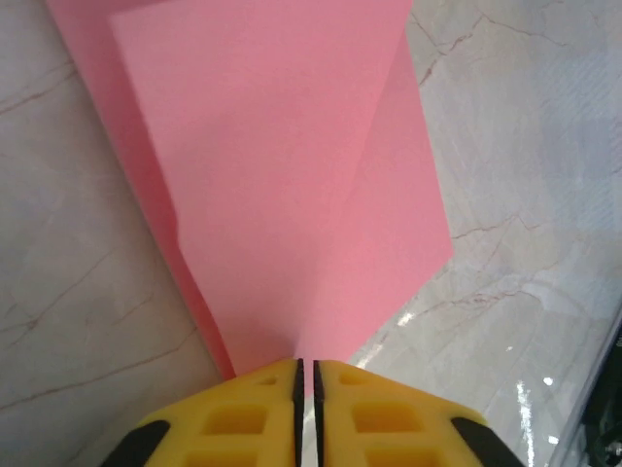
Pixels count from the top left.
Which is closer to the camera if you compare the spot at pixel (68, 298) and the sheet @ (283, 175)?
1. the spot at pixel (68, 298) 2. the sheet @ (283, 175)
1

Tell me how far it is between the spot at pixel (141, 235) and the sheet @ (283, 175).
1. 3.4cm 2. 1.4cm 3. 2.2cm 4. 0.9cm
1

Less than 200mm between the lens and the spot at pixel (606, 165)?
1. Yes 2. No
2

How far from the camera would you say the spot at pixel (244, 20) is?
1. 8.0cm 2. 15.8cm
1

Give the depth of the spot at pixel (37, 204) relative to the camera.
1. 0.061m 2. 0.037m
1

